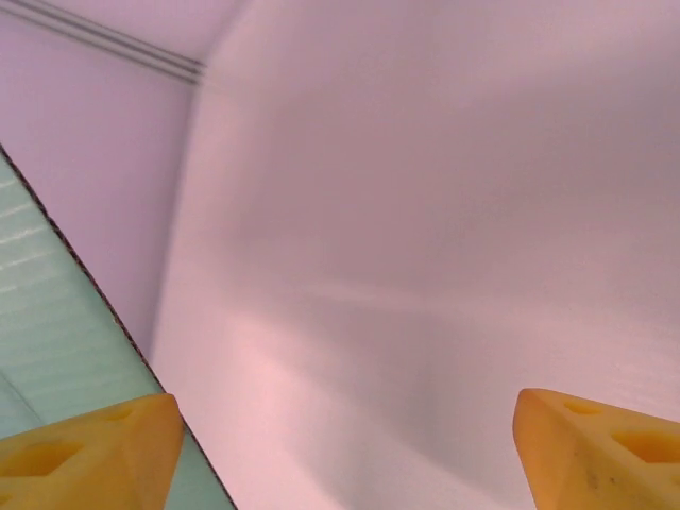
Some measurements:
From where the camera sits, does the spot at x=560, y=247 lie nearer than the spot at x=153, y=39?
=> Yes
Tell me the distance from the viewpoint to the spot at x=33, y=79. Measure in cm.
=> 63.0
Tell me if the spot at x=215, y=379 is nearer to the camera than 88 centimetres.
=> Yes
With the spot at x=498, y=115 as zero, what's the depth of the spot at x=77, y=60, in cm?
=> 48.5
